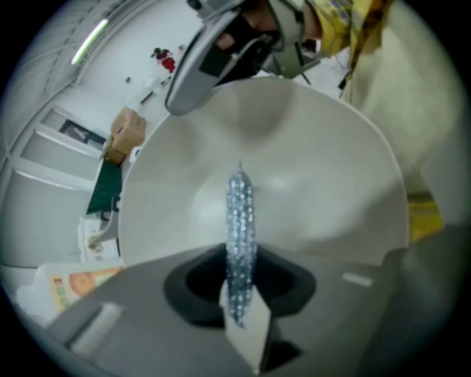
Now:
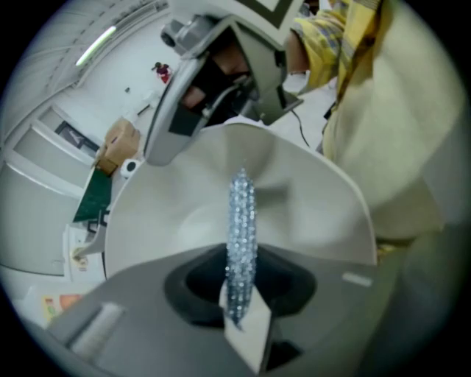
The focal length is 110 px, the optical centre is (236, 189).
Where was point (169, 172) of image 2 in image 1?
[187, 133]
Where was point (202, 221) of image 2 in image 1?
[222, 184]
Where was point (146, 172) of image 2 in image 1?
[164, 133]
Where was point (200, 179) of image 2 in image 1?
[219, 139]
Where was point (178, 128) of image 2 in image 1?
[208, 67]
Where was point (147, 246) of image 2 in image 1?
[163, 214]
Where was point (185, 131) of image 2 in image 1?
[214, 71]
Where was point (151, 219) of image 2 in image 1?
[167, 185]
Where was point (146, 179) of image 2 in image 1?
[164, 140]
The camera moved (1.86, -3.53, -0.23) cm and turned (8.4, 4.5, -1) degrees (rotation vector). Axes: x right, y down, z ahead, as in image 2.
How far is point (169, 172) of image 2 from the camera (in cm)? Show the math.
In image 1: (187, 133)
Lens distortion: too large to triangulate
Depth ≈ 14.5 cm
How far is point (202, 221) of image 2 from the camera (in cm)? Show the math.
In image 1: (222, 184)
Lens distortion: small
Corrected for the turn = (222, 184) rotated by (-8.4, -4.5, 1) degrees = (213, 200)
Disparity in y = 200 - 221 = -21 px
Pixels from centre = 200 - 189 = 11 px
Depth = (focal length · move down - pixels from centre · move ahead) / disparity = (110 · (-3.53) - 11 · (-0.23)) / (-21) = (-388.3 - (-2.53)) / (-21) = -385.77 / (-21) = 18.4 cm
